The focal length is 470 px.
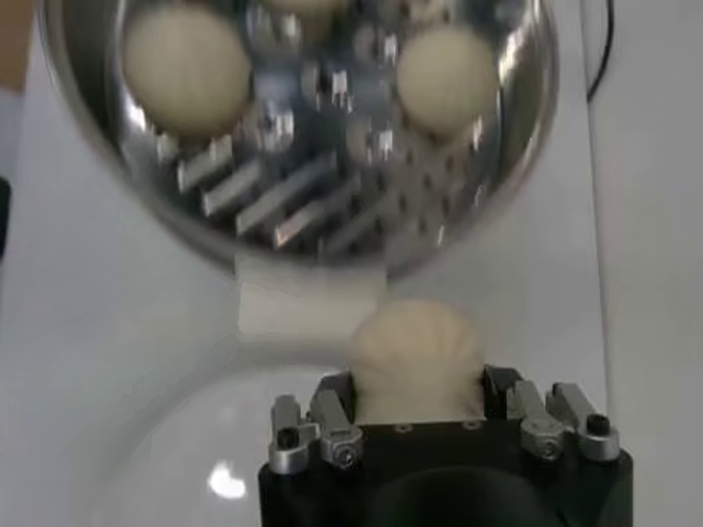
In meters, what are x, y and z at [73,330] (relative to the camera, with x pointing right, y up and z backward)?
(-0.243, -0.059, -0.436)

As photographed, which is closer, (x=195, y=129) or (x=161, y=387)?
(x=195, y=129)

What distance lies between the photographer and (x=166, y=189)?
0.321m

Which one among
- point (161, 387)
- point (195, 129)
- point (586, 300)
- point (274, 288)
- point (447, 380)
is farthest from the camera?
point (586, 300)

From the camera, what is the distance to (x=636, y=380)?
0.514m

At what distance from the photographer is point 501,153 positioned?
331 mm

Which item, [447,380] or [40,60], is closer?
[447,380]

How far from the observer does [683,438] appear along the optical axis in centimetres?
51.1

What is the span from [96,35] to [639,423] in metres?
0.614

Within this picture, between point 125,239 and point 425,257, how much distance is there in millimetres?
309

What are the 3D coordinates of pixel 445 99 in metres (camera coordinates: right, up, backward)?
(0.067, 0.115, -0.329)

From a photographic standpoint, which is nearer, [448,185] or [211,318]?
[448,185]

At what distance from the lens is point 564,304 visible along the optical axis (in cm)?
51.7

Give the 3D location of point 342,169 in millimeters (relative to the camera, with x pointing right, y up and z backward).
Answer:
(-5, 67, -340)

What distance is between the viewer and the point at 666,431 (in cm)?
50.9

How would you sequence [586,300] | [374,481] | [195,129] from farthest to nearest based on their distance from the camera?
[586,300]
[195,129]
[374,481]

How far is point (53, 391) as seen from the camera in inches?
16.72

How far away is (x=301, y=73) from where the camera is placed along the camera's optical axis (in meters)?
0.344

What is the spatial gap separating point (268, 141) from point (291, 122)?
2.1 centimetres

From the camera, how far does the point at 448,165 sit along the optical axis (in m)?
0.353

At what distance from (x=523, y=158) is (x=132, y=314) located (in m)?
0.361

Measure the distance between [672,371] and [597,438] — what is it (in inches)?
19.59

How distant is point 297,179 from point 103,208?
227 millimetres
